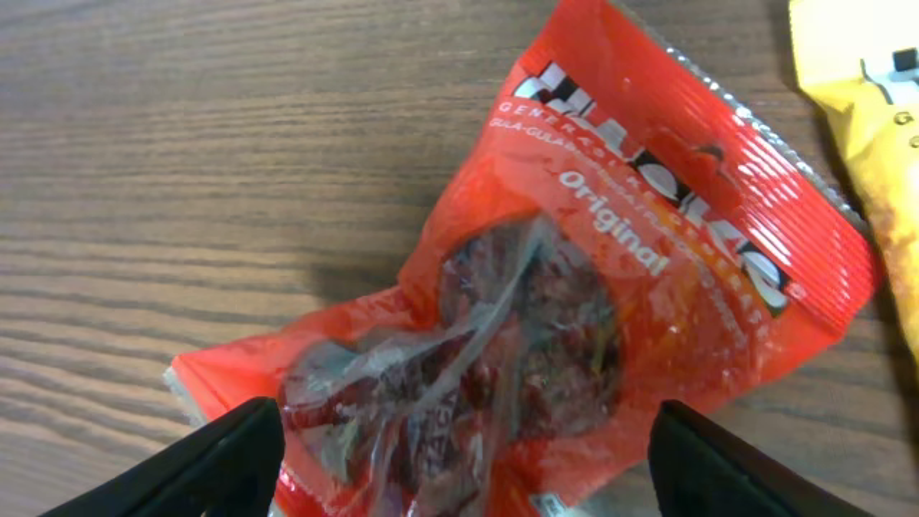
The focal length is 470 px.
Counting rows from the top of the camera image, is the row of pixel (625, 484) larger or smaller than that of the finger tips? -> larger
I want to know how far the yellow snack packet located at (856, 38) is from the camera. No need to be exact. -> ~121 millimeters
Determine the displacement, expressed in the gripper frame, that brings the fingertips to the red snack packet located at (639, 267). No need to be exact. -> right 39 millimeters / up 26 millimeters / forward 19 millimeters
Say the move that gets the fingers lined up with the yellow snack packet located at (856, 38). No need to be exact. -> right 104 millimeters / up 71 millimeters
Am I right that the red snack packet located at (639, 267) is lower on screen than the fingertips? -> no
